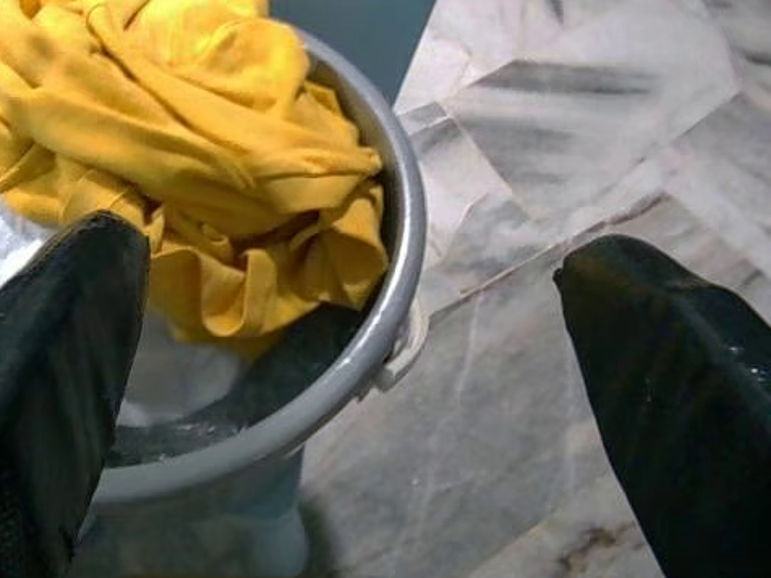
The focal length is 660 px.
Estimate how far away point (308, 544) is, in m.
0.792
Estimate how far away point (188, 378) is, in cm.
36.0
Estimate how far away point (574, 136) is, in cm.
113.6
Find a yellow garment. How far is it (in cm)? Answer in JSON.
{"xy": [159, 104], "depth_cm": 31.3}
